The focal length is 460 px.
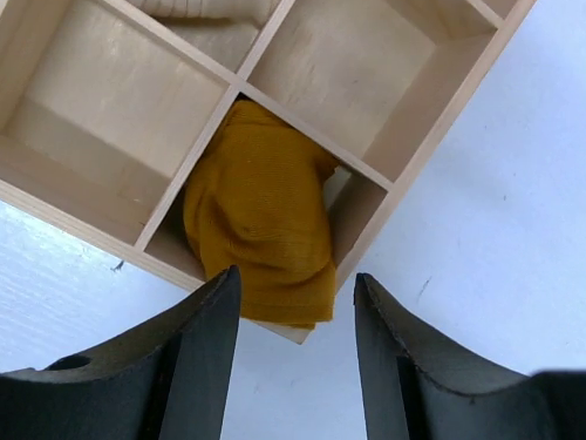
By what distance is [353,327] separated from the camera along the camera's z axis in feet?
0.862

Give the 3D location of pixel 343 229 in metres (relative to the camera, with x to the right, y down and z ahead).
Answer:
(0.023, 0.004, 0.201)

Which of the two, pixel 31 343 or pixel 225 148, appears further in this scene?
pixel 31 343

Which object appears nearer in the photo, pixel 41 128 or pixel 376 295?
pixel 376 295

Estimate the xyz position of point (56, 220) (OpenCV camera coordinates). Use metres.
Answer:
(-0.086, 0.000, 0.171)

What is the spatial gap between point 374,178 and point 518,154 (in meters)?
0.117

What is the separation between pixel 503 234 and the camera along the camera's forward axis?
0.858ft

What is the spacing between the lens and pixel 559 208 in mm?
263

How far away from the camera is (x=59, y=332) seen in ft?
0.779

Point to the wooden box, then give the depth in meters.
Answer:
(94, 90), 0.210 meters

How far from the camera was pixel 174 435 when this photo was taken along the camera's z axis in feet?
0.266

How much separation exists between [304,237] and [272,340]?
10.6cm

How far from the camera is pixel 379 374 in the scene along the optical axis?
0.318 feet

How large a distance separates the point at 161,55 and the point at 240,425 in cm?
20.6

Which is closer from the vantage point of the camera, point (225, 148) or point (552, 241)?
point (225, 148)

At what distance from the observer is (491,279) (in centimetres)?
26.9

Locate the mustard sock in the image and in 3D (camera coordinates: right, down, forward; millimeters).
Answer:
(260, 218), at (-12, 0, 169)

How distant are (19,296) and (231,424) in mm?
135

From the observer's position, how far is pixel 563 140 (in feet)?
0.823
